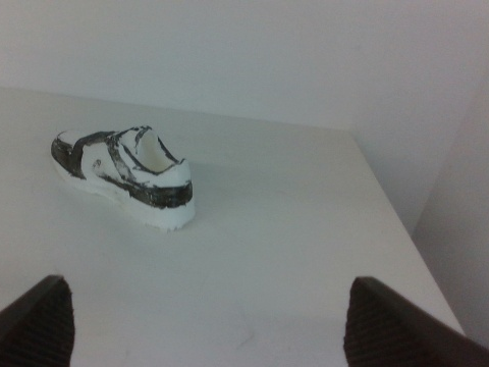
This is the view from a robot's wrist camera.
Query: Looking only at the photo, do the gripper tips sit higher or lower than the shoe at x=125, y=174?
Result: lower
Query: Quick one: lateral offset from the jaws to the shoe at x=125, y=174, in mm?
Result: left 59 mm
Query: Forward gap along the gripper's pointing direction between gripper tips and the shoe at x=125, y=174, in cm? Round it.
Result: 26 cm
